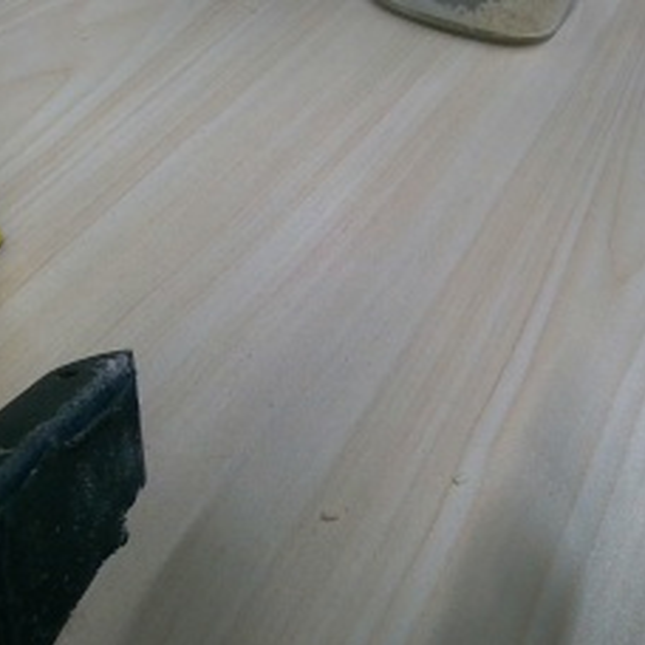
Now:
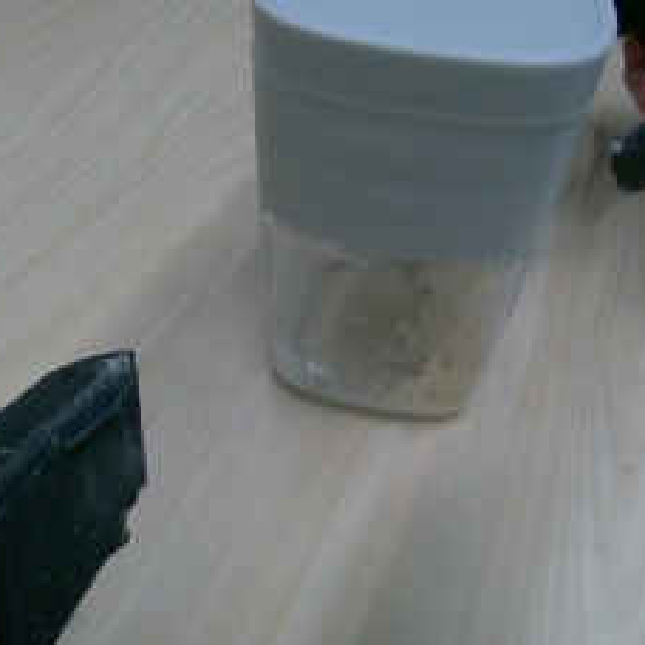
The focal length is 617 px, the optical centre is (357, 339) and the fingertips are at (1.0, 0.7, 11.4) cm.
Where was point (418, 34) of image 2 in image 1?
out of view
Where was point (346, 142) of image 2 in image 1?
out of view
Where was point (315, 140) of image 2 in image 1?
out of view
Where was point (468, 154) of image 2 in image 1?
out of view
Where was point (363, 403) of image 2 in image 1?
[445, 14]
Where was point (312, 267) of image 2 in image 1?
out of view
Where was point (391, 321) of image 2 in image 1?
out of view
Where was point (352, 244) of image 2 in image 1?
out of view
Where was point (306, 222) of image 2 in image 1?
out of view
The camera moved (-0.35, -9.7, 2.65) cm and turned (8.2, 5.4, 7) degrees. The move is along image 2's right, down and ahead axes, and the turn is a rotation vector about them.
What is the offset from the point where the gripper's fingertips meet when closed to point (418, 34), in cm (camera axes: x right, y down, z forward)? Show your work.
Same point in image 1: out of view, so can't triangulate
Estimated depth ≈ 11.1 cm
Right of the camera = (x - centre x) * depth / focal length = (418 - 357) * 11.1 / 617 = 1.1 cm
Down from the camera = (y - centre y) * depth / focal length = (34 - 339) * 11.1 / 617 = -5.5 cm
From the fingertips = (right, down, depth) - fingertips = (1.1, -5.5, 11.1) - (1.0, 0.7, 11.4) = (0.1, -6.2, -0.3) cm
Between the fingers? no
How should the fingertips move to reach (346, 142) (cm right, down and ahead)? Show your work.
Same point in image 1: out of view, so can't triangulate
Estimated depth ≈ 12.2 cm
Right of the camera = (x - centre x) * depth / focal length = (346 - 357) * 12.2 / 617 = -0.2 cm
Down from the camera = (y - centre y) * depth / focal length = (142 - 339) * 12.2 / 617 = -3.9 cm
From the fingertips = (right, down, depth) - fingertips = (-0.2, -3.9, 12.2) - (1.0, 0.7, 11.4) = (-1.2, -4.6, 0.8) cm
Between the fingers? no
